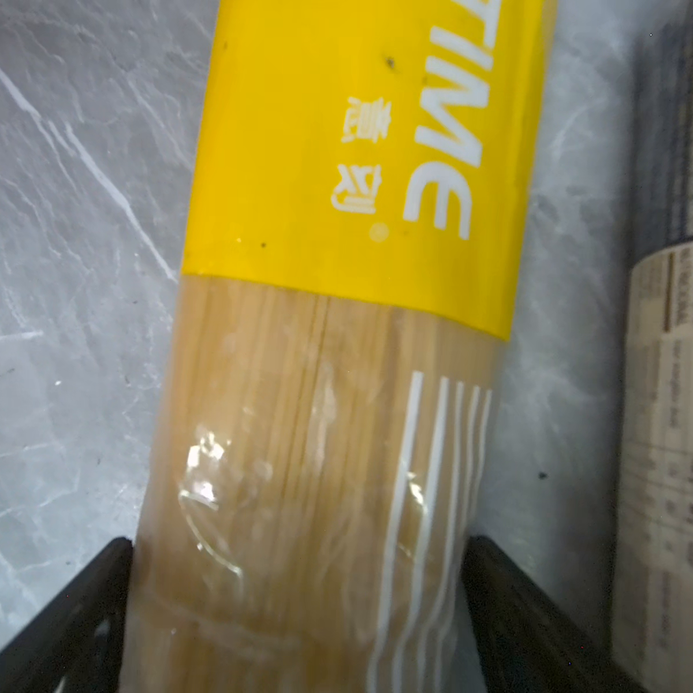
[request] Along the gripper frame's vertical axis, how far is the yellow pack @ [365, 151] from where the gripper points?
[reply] Up 3.3 in.
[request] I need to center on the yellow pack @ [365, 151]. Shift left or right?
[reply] Right.
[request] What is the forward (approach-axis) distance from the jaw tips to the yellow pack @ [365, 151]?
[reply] 0.9 in.
